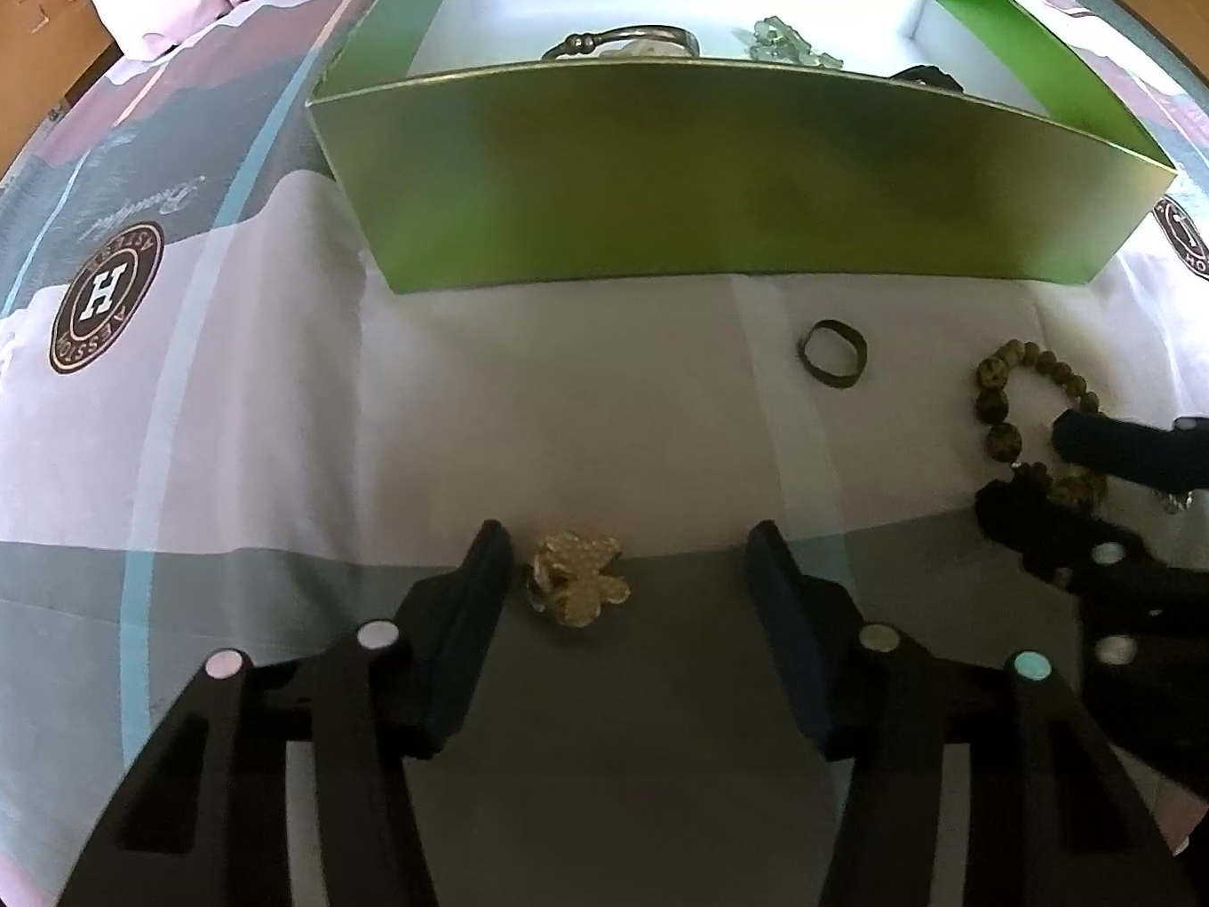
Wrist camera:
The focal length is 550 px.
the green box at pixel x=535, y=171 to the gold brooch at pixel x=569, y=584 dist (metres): 0.093
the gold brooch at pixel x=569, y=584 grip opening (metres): 0.021
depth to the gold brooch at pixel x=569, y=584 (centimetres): 11.1
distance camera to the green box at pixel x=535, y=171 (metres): 0.119
